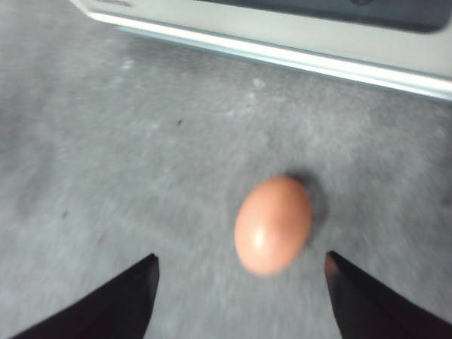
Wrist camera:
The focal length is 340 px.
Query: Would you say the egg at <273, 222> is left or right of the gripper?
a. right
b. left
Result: a.
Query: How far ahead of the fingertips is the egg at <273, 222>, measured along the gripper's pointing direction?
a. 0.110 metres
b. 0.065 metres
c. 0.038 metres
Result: b.
